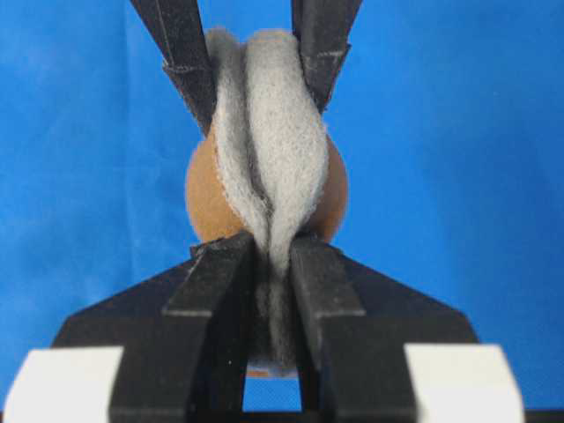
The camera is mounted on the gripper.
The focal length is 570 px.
Quick one: the spot at pixel (x=484, y=197) or the spot at pixel (x=125, y=71), which is farther out from the camera?
Looks like the spot at pixel (x=125, y=71).
Is the spot at pixel (x=244, y=155) set back farther from the camera than the spot at pixel (x=371, y=373)? True or false?
True
nearer the camera? the spot at pixel (x=550, y=159) or the spot at pixel (x=229, y=205)
The spot at pixel (x=229, y=205) is nearer the lens.
